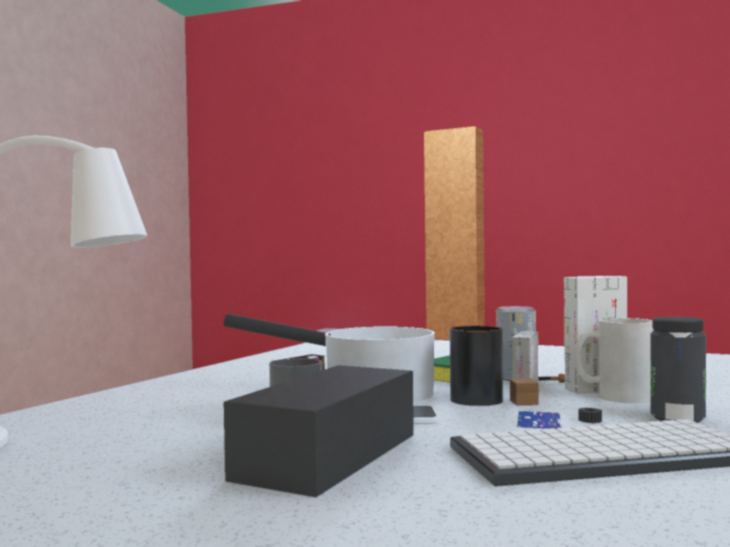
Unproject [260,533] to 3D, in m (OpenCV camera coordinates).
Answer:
(-0.082, 0.205, 0.530)

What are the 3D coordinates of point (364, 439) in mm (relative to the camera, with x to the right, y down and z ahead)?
(0, 171, 689)

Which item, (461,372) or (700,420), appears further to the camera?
(461,372)

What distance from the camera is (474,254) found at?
97.82 inches

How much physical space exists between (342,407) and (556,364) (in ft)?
2.496

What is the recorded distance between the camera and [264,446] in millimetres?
629

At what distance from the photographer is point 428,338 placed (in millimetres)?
1005

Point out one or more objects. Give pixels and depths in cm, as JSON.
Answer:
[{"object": "card", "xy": [538, 419], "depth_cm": 87.0}, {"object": "pot", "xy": [361, 349], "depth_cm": 97.1}, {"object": "box", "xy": [317, 428], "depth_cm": 60.5}, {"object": "keyboard", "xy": [593, 451], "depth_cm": 67.5}]

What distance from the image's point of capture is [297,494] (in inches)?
24.20

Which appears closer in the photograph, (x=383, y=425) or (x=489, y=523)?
(x=489, y=523)

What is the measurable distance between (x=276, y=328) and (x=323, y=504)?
19.68 inches

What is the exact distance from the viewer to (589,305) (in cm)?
102.9

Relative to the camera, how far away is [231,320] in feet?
3.525

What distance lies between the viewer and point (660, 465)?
2.157ft

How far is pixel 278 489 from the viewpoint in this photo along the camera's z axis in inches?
24.52

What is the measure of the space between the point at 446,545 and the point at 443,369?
63.7 cm

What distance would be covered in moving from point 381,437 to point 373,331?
41.3 centimetres

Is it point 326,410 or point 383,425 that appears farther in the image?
point 383,425
